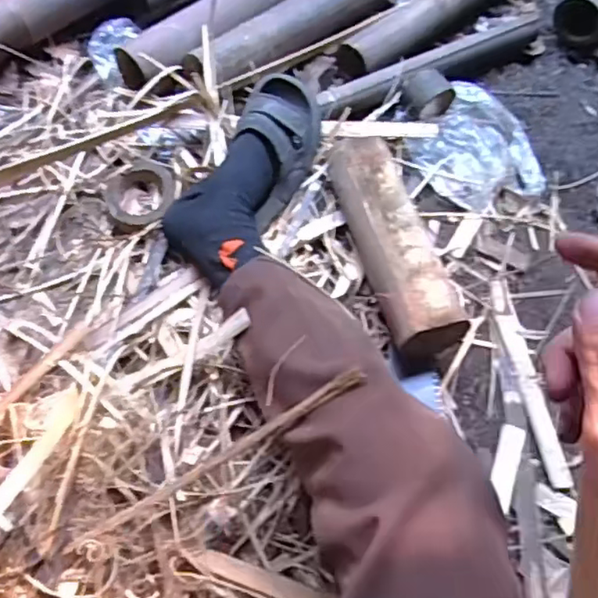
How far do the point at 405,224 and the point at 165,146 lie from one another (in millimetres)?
344

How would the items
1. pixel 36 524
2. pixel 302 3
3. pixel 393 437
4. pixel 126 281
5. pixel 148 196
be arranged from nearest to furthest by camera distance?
pixel 393 437
pixel 36 524
pixel 126 281
pixel 148 196
pixel 302 3

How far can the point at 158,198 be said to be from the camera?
2.647 feet

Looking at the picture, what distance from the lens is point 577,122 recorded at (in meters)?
0.94

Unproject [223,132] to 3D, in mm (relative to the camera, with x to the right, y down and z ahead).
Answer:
(-100, -222, 820)

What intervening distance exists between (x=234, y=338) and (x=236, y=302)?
0.04 m

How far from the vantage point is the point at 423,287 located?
683 millimetres

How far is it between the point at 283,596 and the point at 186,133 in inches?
23.07

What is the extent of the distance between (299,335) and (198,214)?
0.21 metres

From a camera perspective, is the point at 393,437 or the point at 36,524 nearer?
the point at 393,437

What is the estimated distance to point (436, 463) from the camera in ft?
1.46

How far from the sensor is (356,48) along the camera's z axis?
2.921 ft

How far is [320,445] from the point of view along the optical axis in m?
0.51

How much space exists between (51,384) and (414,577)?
415 mm

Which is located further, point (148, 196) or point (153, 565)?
point (148, 196)

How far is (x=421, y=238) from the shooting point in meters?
0.72

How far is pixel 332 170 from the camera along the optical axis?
800 mm

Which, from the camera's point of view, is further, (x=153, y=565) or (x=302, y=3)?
(x=302, y=3)

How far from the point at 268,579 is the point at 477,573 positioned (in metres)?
0.27

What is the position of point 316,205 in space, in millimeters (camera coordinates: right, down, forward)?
(23, -122, 805)

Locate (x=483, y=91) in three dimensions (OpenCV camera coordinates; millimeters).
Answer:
(273, -307, 912)

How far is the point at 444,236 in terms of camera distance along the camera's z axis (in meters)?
0.81

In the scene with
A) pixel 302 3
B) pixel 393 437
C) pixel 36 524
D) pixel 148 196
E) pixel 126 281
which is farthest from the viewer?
pixel 302 3
